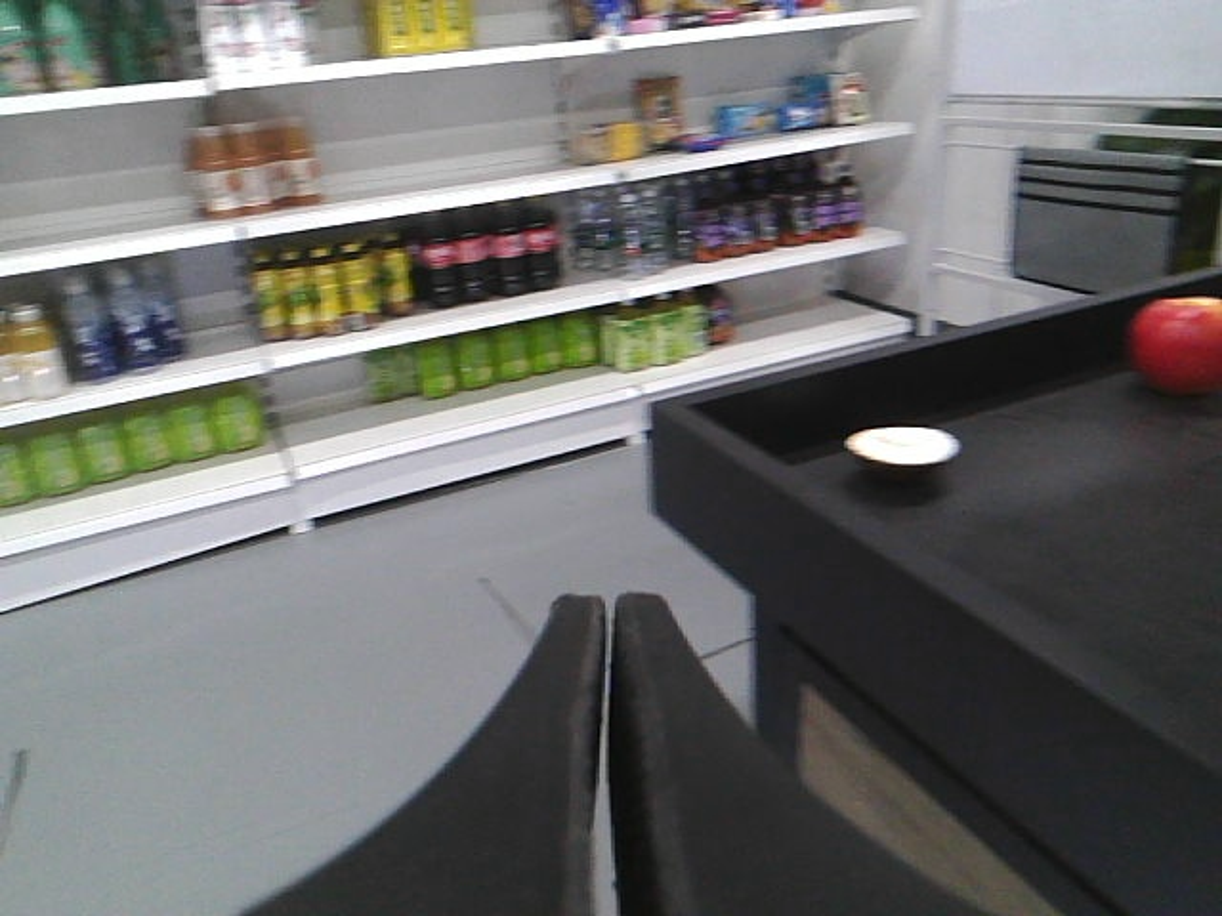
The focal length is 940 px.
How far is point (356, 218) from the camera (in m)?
2.24
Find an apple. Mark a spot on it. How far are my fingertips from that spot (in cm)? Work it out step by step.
Where the fingertips would meet: at (606, 664), depth ≈ 12.0 cm
Apple: at (1177, 344), depth ≈ 83.2 cm
Forward = object depth - fingertip depth = 83.2 - 12.0 = 71.2 cm
Right of the fingertips ≈ 50.0 cm
Down from the fingertips ≈ -10.4 cm
Straight-line distance = √(forward² + right² + down²) = √(71.2² + 50.0² + (-10.4)²) = 87.6 cm
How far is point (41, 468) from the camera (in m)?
2.20
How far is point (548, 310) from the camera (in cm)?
249.2
